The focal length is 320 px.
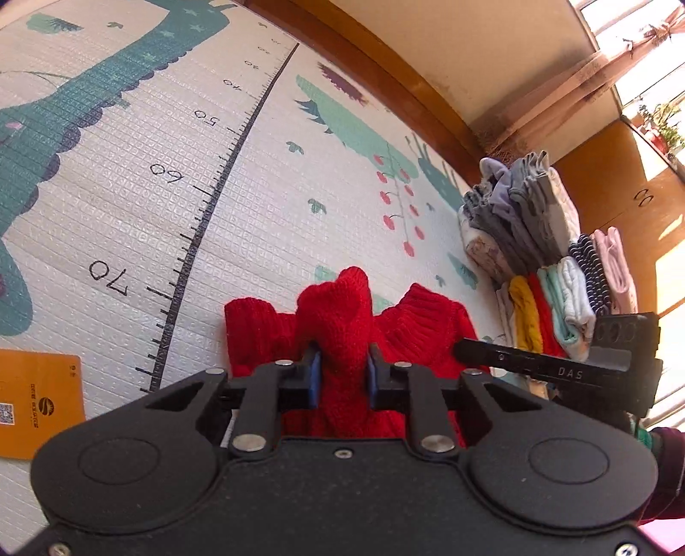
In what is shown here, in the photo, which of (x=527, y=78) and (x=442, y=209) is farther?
(x=527, y=78)

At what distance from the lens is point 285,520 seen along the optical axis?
0.039 metres

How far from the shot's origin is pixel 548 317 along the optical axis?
0.490 meters

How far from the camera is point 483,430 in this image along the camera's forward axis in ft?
0.222

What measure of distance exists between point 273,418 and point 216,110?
13.08 inches

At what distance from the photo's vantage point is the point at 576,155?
1.300 meters

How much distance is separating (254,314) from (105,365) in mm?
95

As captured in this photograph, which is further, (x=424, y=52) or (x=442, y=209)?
(x=424, y=52)

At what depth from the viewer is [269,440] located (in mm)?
60

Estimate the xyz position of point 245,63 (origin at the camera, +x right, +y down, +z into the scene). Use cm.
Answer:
(-14.9, -32.0, 38.6)

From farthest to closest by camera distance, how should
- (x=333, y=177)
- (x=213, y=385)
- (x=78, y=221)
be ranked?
(x=333, y=177)
(x=78, y=221)
(x=213, y=385)

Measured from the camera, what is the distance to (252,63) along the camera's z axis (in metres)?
0.399

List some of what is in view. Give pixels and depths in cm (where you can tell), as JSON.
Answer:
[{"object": "red sweater", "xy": [352, 330]}, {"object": "orange card", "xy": [37, 403]}, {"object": "play mat", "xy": [239, 221], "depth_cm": 24.8}]

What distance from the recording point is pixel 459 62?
1.137 m

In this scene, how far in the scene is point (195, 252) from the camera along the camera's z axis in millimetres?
207

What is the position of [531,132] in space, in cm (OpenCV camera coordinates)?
(88.8, -67.9, 121.1)

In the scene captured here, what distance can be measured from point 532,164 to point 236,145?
515 millimetres

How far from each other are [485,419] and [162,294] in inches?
7.26
